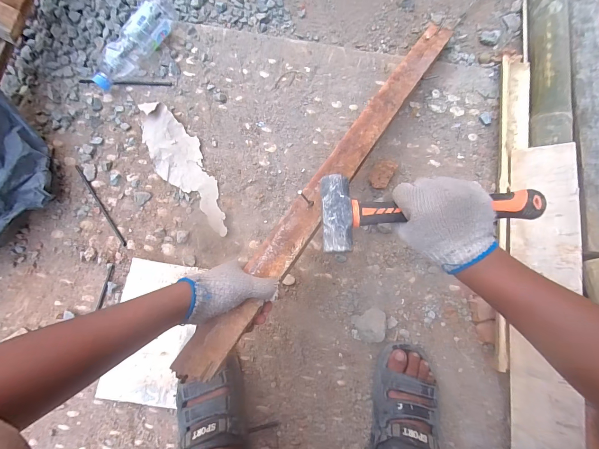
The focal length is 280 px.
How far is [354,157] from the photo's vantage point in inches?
19.48

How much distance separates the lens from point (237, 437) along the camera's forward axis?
0.47 meters

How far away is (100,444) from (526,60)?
1.19m

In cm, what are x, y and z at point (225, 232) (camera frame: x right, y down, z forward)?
(-15.4, 1.7, 59.2)

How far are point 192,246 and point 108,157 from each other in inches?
10.67

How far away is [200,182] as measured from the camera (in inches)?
23.92

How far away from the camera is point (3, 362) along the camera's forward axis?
22.2 cm

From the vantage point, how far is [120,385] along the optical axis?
0.53 meters

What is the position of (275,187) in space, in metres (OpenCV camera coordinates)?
(-0.052, -0.080, 0.615)

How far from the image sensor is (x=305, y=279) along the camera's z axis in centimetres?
58.5

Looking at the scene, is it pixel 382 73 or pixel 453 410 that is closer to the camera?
pixel 453 410

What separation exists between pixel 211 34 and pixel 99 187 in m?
0.43

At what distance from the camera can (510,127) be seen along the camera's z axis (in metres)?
0.61

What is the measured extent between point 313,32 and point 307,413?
831 mm

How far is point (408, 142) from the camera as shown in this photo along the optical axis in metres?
0.62

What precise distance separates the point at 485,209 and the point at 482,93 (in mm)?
468

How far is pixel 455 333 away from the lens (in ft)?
1.86

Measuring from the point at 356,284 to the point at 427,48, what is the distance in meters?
0.52

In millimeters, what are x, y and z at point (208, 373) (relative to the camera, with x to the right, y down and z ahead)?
(-118, 193, 369)

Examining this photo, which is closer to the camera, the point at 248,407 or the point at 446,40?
the point at 248,407

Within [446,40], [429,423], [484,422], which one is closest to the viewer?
[429,423]

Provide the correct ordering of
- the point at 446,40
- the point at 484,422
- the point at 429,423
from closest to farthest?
the point at 429,423
the point at 484,422
the point at 446,40
